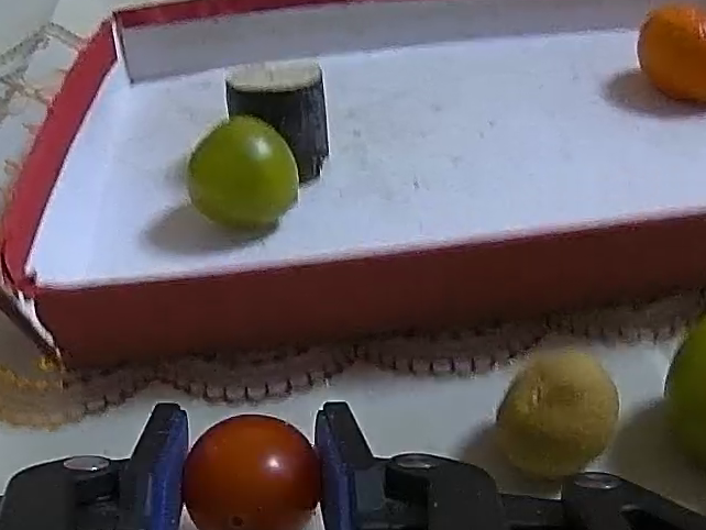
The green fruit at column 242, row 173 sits 0.245 m from the camera.
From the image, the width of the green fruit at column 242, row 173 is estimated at 0.033 m.
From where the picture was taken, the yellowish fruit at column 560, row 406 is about 0.163 m away.
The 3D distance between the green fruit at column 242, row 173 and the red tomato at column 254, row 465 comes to 0.129 m.
